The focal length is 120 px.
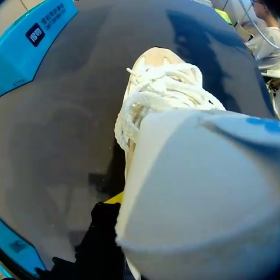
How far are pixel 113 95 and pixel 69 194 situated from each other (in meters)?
0.164

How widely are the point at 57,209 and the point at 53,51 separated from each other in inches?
13.74

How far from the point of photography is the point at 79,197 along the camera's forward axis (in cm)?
15.2

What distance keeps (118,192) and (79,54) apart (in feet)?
0.876

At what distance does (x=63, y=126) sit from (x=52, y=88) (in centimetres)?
8.9

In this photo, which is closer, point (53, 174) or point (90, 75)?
point (53, 174)

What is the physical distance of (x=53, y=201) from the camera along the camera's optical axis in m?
0.149

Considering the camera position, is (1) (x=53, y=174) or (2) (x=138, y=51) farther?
(2) (x=138, y=51)

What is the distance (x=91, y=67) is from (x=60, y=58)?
0.102 m

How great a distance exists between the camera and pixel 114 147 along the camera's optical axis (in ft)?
0.536

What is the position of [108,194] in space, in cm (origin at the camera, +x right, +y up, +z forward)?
(-4.3, -7.6, 15.5)

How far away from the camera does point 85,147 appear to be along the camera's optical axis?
162 mm

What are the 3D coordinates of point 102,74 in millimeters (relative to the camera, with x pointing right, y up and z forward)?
(-61, 110, 178)

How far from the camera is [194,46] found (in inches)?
7.68

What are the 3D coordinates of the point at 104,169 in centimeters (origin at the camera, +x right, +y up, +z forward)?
(-4.8, -3.9, 15.9)

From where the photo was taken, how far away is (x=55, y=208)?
5.78 inches

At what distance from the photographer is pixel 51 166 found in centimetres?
15.7

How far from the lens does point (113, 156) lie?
162 millimetres

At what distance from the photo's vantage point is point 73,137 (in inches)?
6.44

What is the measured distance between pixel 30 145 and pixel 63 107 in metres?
0.099
